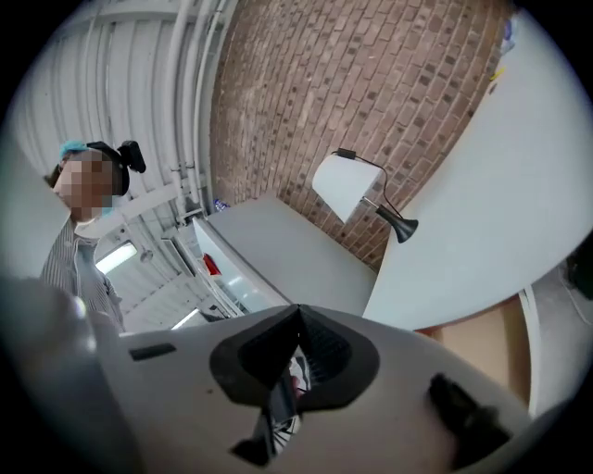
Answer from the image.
distance point x=231, y=168 to point x=410, y=191 (inches): 56.2
Euclidean point x=423, y=198–point x=269, y=157 (inches): 37.0
depth to point x=269, y=157 (inches): 36.3
point x=231, y=168 z-depth (inches): 48.1
